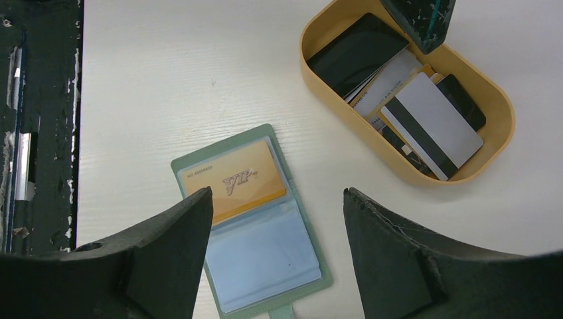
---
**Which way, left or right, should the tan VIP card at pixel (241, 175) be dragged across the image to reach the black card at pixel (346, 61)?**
right

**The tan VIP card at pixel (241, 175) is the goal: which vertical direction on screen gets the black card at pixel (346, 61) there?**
down

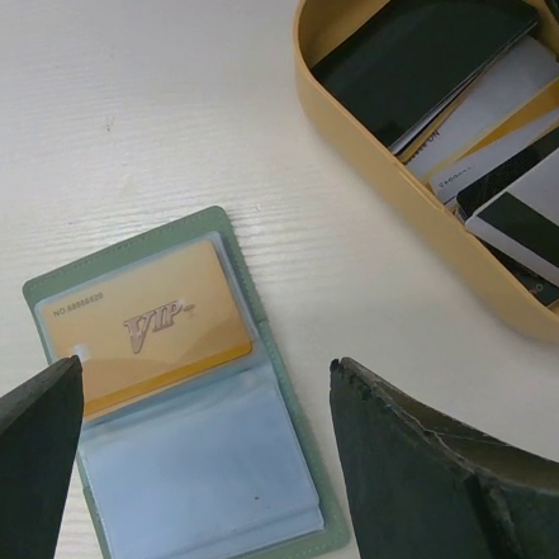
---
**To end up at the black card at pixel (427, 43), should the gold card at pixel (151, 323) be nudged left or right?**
right

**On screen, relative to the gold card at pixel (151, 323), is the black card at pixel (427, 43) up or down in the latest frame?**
up

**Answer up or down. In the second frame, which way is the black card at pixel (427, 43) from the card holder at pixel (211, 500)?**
up

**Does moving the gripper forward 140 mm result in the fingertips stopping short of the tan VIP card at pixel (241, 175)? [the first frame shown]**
no

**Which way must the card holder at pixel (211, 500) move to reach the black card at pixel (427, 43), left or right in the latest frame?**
right

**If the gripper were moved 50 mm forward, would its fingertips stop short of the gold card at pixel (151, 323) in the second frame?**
yes

